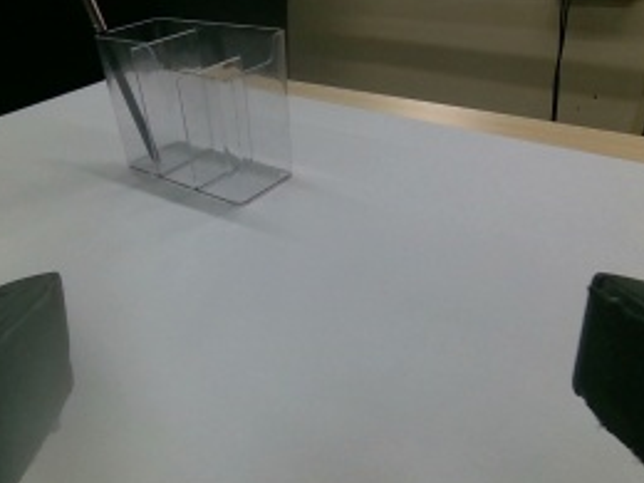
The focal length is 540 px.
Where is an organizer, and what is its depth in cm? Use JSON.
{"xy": [201, 110], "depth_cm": 33.4}
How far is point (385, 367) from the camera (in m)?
0.230
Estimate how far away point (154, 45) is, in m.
0.360
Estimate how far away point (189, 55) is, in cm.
38.4
